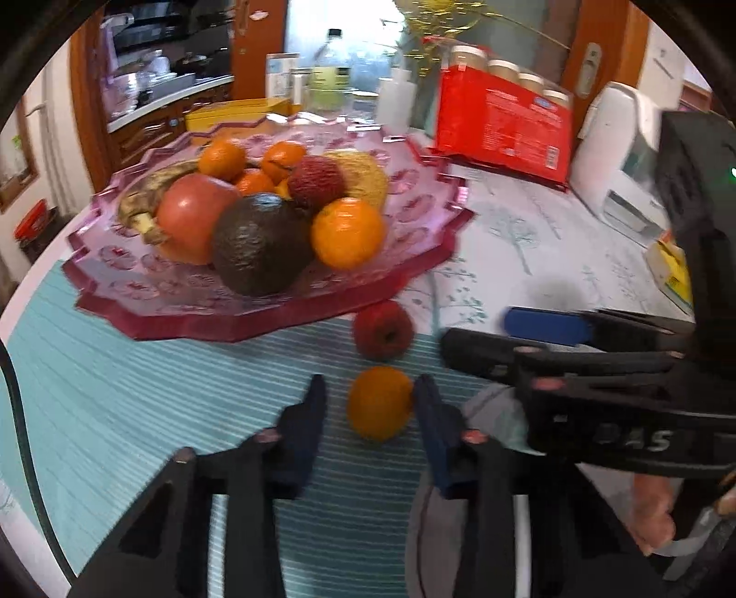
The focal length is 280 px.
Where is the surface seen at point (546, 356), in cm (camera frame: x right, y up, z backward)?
(5.9, -1.5, -7.9)

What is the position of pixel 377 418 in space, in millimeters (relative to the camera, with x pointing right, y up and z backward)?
(5, -44, -112)

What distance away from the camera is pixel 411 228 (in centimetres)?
16.7

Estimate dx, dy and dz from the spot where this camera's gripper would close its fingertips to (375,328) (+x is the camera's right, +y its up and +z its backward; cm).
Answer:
(0.5, 2.7, -1.0)

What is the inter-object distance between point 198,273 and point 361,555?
188mm

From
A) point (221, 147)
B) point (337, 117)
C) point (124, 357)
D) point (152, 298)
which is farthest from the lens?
point (337, 117)

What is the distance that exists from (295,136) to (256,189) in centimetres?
10.2

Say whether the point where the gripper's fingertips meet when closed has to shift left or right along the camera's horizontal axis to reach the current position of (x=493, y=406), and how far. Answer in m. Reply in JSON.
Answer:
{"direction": "right", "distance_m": 0.075}

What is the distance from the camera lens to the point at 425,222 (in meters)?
0.158

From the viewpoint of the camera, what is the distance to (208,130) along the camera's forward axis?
0.214 meters

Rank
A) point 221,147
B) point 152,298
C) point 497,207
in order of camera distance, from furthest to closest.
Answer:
point 497,207
point 221,147
point 152,298

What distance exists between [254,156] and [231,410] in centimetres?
24.0

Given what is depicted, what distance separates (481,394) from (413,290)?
0.085m

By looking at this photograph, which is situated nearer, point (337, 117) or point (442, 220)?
point (442, 220)

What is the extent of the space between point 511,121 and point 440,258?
397 mm

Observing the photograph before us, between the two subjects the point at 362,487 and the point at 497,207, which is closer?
the point at 362,487

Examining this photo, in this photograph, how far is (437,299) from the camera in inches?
7.64

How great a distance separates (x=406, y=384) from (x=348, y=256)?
0.227ft

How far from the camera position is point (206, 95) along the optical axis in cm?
107.6

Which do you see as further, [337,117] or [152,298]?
[337,117]

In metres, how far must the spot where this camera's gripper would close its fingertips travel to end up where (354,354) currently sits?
0.031

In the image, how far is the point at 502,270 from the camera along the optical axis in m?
0.228

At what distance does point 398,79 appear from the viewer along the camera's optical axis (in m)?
0.354

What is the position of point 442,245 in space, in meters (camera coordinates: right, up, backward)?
(0.032, 0.028, -0.115)

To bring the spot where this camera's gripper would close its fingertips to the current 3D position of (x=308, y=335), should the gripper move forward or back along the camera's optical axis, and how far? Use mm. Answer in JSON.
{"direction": "forward", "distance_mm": 32}

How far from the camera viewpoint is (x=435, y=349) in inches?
6.64

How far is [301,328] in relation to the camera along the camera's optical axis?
0.541 ft
